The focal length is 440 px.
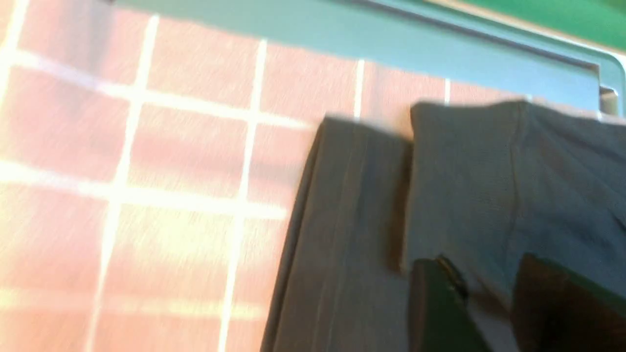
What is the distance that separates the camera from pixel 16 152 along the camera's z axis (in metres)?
0.159

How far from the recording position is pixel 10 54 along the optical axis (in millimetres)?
165

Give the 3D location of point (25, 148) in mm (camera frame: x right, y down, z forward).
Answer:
(-104, -12, 160)

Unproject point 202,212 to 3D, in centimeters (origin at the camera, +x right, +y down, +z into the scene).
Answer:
(-4.4, 1.2, 17.2)

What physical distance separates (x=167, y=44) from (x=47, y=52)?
44 mm

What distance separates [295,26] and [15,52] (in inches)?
4.35

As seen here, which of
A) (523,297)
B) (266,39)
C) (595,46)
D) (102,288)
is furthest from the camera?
(595,46)

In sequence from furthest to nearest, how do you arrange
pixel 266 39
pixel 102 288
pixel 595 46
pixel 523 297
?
pixel 595 46 → pixel 266 39 → pixel 102 288 → pixel 523 297

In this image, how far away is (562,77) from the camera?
9.19 inches

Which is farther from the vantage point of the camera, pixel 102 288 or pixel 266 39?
pixel 266 39

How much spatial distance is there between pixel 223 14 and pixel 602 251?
210 millimetres

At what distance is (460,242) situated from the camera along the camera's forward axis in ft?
0.641

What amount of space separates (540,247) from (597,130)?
74 mm

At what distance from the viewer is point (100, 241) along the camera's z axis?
161 mm

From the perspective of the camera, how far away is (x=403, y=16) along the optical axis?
0.698 ft

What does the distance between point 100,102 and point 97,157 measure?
0.070ft

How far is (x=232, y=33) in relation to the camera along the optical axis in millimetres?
190

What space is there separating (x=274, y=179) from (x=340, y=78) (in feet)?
0.185

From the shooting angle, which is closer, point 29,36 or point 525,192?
point 29,36

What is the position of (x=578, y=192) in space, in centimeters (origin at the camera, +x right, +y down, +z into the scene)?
(12.9, 0.6, 21.6)

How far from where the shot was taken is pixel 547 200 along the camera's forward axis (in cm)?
21.1

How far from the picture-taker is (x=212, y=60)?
7.29 inches

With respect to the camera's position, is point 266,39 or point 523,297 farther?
point 266,39
